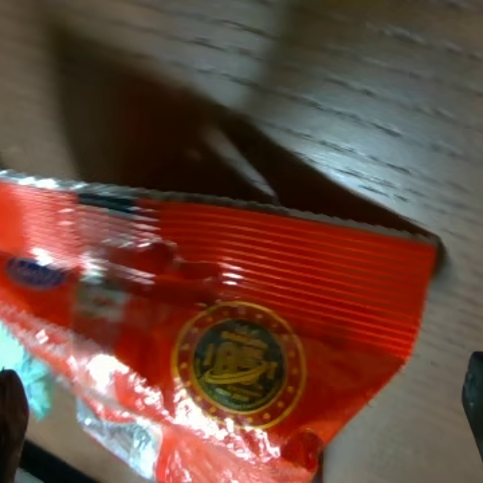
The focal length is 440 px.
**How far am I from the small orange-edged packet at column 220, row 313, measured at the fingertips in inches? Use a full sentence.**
The gap from the gripper tips to the small orange-edged packet at column 220, row 313 is around 0.7 in.

